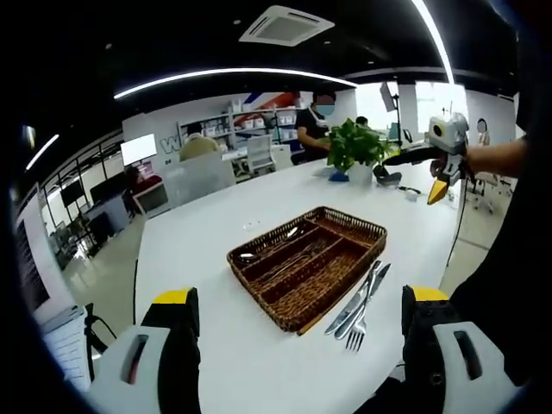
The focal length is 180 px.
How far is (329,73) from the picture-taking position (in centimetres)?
422.9

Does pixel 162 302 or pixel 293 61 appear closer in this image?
pixel 162 302

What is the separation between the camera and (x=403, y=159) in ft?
1.001

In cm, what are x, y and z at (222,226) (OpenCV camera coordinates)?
(-27.7, 5.4, 66.8)

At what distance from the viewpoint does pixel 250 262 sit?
0.436 metres

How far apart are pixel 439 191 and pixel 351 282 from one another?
9.82 inches

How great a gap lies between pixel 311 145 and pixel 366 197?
1.040 metres

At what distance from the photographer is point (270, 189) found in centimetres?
100.0

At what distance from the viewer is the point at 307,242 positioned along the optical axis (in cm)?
48.9

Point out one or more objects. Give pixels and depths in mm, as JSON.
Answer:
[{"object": "wicker tray", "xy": [371, 231], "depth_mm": 475}, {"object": "potted plant", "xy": [355, 147], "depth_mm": 767}, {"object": "loose utensils", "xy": [360, 304], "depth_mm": 309}]

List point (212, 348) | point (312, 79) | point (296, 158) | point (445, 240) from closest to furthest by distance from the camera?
point (212, 348), point (445, 240), point (296, 158), point (312, 79)

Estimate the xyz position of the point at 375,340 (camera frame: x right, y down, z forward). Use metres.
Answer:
(0.139, 0.217, 0.230)

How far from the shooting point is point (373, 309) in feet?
0.956

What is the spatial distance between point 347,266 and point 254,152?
2.718 meters

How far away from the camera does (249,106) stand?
487.1cm

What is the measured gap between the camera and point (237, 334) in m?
0.273

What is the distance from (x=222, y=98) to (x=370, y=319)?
5.923 m

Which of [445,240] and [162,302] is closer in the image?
[162,302]
